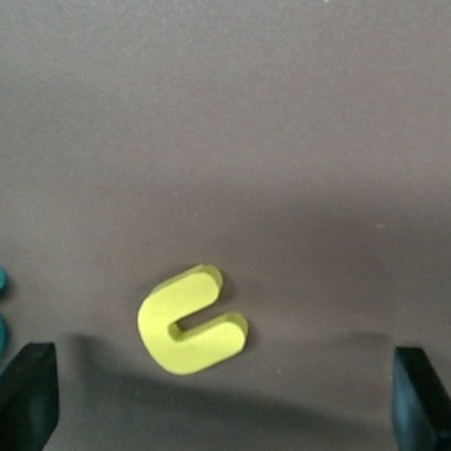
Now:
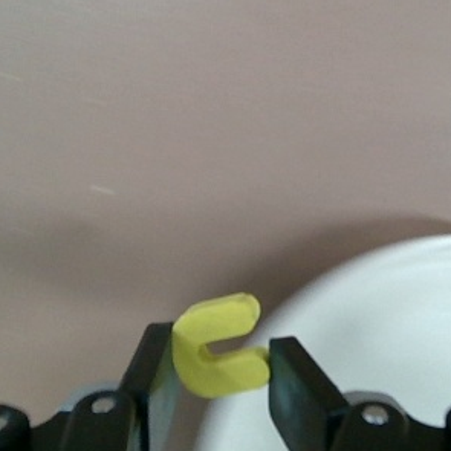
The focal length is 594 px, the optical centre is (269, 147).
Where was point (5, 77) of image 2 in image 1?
[329, 4]
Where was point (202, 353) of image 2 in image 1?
moved
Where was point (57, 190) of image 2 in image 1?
[432, 159]
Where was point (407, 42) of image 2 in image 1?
out of view
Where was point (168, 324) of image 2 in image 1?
on the gripper
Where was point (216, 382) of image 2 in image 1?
moved
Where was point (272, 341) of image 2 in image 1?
on the gripper
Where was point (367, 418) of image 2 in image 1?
on the gripper
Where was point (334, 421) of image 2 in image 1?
on the gripper
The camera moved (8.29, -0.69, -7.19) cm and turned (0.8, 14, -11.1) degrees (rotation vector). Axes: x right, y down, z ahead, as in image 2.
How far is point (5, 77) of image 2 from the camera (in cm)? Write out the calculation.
Same point in image 1: (329, 4)
Lens distortion: small
Corrected for the turn = (329, 4) rotated by (-0.8, -14, 11.1) degrees = (210, 13)
Shift in x = 210 - 5 = 205 px
Pixels from centre = 210 - 269 = -59 px
Depth = (focal length * move right - pixels from centre * move ahead) / shift = (594 * 8.29 - (-59) * (-7.19)) / 205 = (4924.26 - 424.21) / 205 = 4500.05 / 205 = 22.0 cm
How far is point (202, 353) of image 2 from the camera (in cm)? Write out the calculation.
Same point in image 1: it moved, so can't triangulate
Depth by eye ≈ 14.7 cm
